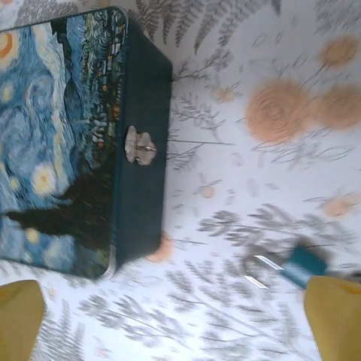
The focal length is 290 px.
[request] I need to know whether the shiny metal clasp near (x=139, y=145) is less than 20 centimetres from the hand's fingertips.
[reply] yes
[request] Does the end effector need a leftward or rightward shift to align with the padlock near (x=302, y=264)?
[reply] right
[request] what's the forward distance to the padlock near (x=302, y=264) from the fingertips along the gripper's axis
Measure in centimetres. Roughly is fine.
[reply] 8 centimetres
